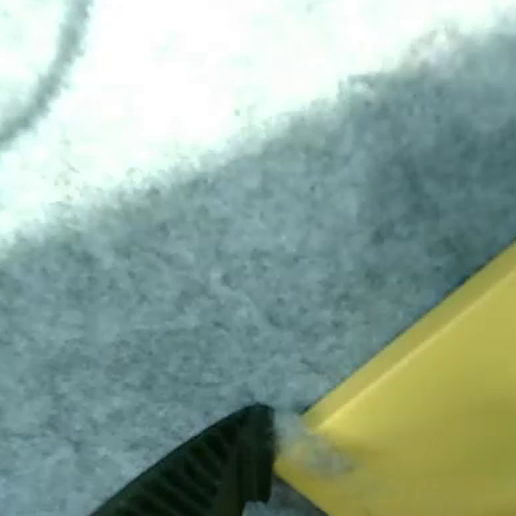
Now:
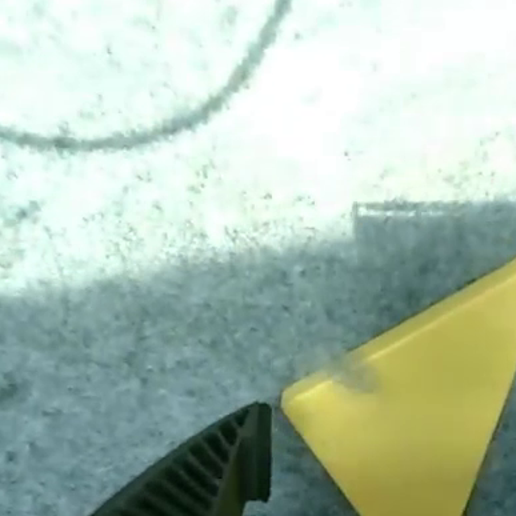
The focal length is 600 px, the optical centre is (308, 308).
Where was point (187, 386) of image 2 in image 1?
[129, 439]
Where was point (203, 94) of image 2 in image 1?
[29, 76]
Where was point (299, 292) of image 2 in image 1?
[230, 302]
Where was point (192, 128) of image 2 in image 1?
[31, 126]
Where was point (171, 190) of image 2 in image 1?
[31, 211]
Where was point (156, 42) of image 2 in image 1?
out of view
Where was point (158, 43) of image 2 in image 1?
out of view
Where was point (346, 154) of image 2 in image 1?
[237, 111]
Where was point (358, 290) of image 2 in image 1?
[303, 282]
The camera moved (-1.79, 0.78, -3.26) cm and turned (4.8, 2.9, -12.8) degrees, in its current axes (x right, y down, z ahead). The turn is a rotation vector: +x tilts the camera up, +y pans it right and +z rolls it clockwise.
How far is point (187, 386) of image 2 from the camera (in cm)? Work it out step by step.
Same point in image 1: (129, 439)
Lens distortion: small
Without the rotation = (129, 439) rotated by (-4.8, -2.9, 12.8) degrees = (60, 447)
Disparity in x = 60 - 187 = -127 px
Pixels from centre = 60 - 308 = -248 px
Depth = (focal length * move right - pixels from centre * move ahead) / disparity = (600 * (-1.79) - (-248) * (-3.26)) / (-127) = (-1074 - 808.48) / (-127) = -1882.48 / (-127) = 14.8 cm
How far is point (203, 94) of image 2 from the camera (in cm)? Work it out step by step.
Same point in image 1: (29, 76)
Lens distortion: small
Without the rotation = (29, 76) rotated by (-4.8, -2.9, 12.8) degrees = (54, 69)
Disparity in x = 54 - 203 = -149 px
Pixels from centre = 54 - 308 = -254 px
Depth = (focal length * move right - pixels from centre * move ahead) / disparity = (600 * (-1.79) - (-254) * (-3.26)) / (-149) = (-1074 - 828.04) / (-149) = -1902.04 / (-149) = 12.8 cm
